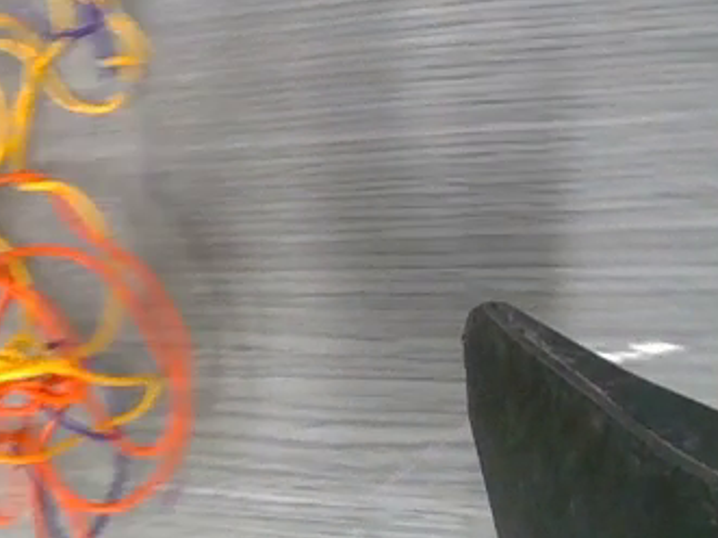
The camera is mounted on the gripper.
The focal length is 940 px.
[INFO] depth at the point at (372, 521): 22.6cm
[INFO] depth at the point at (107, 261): 22.7cm
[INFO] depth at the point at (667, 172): 20.5cm
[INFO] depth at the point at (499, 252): 21.3cm
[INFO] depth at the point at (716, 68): 20.1cm
